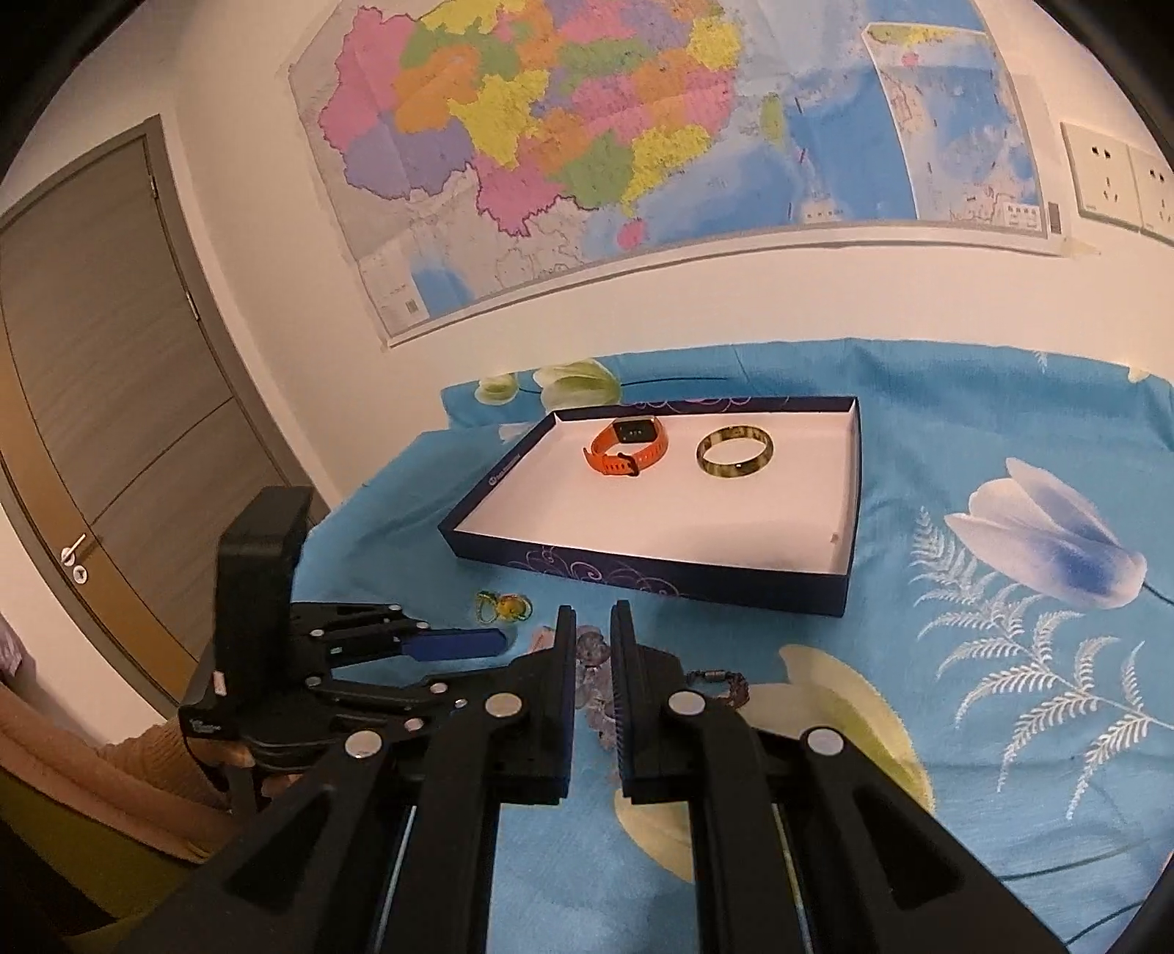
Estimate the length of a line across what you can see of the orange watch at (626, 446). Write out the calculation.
Physical size ≈ 7.1 cm
Opposite edges: (594, 468), (661, 424)
Size in the image = √((661 − 594)² + (468 − 424)²) = 80 px
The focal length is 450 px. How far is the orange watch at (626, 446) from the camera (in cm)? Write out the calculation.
Distance from the camera = focal length × physical size ÷ size in the image = 450 × 7.1 ÷ 80 = 39.9 cm
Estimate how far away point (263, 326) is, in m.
0.930
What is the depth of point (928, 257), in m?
0.257
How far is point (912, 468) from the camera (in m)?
0.256
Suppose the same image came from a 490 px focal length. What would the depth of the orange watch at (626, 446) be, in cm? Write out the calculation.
Distance from the camera = focal length × physical size ÷ size in the image = 490 × 7.1 ÷ 80 = 43.5 cm
